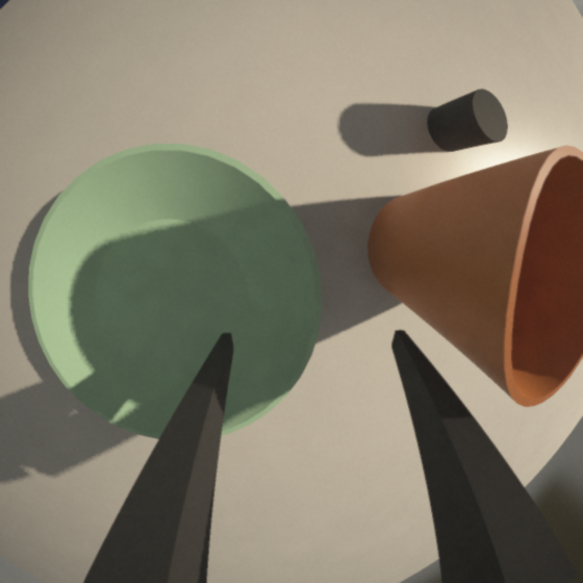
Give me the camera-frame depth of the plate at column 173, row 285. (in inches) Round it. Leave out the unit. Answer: 5
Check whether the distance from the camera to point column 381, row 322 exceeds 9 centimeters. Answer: Yes
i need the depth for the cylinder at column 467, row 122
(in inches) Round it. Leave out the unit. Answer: 4
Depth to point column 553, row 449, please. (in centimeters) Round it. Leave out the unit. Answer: 32
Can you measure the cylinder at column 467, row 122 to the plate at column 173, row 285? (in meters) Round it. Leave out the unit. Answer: 0.17
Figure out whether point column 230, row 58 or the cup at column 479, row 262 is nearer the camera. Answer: cup at column 479, row 262
